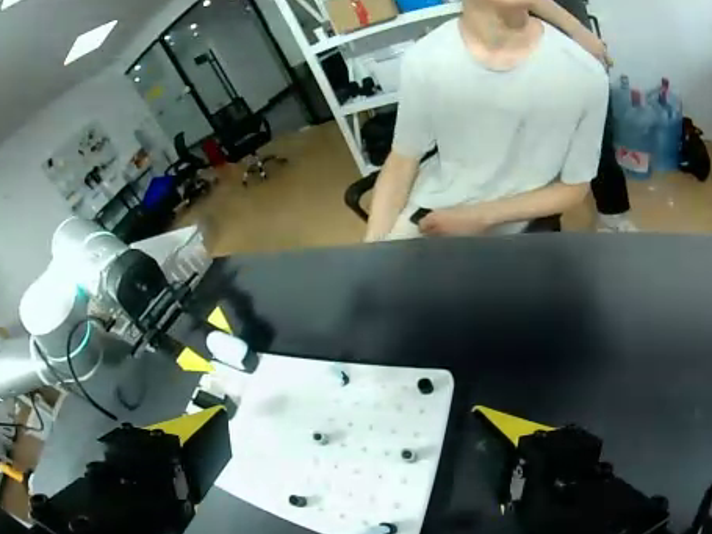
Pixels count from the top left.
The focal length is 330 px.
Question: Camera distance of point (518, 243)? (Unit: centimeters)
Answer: 34.6

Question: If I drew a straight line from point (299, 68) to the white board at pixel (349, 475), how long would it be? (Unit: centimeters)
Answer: 415.5

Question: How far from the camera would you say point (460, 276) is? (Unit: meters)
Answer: 0.345

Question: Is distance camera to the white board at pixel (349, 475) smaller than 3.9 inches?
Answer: No

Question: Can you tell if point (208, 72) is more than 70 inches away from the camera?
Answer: Yes

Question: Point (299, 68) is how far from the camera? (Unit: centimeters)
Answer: 342.6

